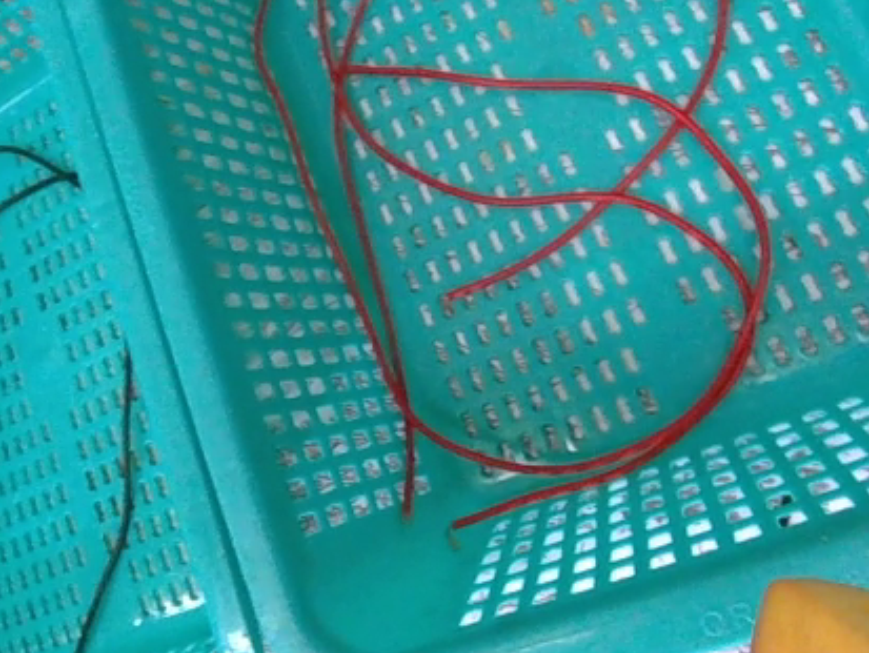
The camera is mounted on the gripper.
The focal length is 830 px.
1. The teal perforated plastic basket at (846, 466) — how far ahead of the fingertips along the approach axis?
Around 10.1 centimetres forward.
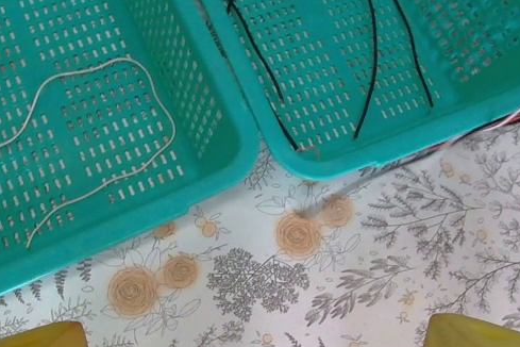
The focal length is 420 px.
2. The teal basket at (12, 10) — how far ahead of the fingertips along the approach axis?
Around 35.1 centimetres forward.
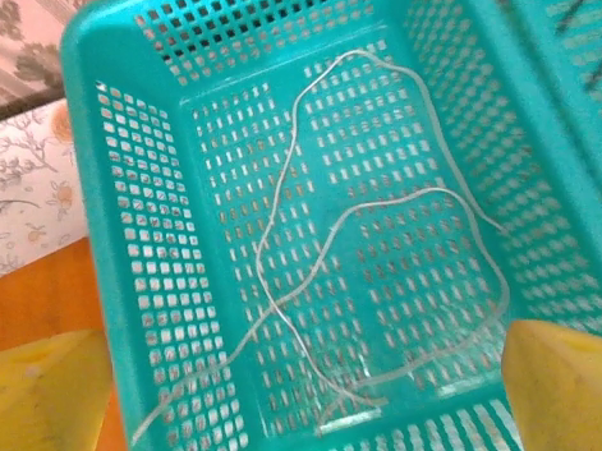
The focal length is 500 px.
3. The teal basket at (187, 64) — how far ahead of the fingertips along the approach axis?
Around 31.7 centimetres forward.
